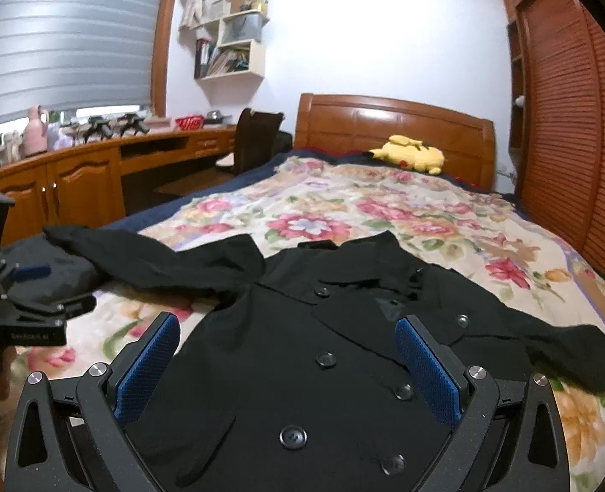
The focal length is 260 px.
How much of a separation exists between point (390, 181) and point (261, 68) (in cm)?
134.8

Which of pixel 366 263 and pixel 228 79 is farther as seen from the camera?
pixel 228 79

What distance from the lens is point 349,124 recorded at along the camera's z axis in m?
1.65

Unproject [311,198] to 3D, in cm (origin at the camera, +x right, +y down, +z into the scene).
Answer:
(3.1, -16.5, 90.8)

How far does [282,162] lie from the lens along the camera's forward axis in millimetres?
1481

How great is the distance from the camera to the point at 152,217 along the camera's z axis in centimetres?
65.0

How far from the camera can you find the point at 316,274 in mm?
430

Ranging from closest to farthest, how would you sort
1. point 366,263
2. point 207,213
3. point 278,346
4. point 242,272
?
point 278,346, point 242,272, point 366,263, point 207,213

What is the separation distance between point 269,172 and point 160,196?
0.60 meters

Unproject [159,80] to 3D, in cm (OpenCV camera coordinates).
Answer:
(-99.5, -117.5, 137.4)

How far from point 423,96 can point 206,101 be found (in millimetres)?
1754

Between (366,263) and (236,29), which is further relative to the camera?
(236,29)

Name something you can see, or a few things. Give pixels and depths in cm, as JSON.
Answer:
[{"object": "yellow plush toy", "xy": [411, 154], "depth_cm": 138.6}, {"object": "black double-breasted coat", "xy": [312, 366], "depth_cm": 26.4}, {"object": "floral blanket", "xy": [379, 213], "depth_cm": 82.8}, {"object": "wooden headboard", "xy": [396, 124], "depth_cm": 155.0}]

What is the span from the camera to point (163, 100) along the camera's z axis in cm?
147.6

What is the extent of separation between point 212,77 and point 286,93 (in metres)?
0.62

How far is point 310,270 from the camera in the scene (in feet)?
1.43

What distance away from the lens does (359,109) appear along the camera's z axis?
161.1cm

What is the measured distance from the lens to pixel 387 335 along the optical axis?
1.024ft
